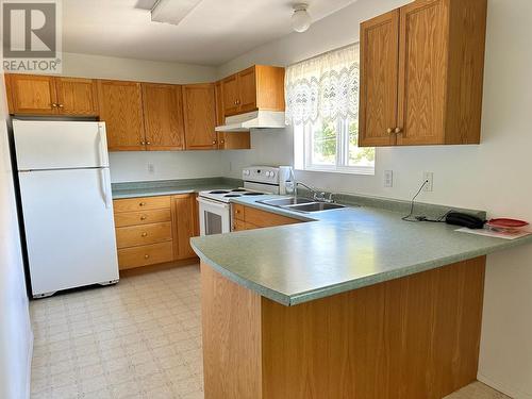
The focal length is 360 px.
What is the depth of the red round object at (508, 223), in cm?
183.2
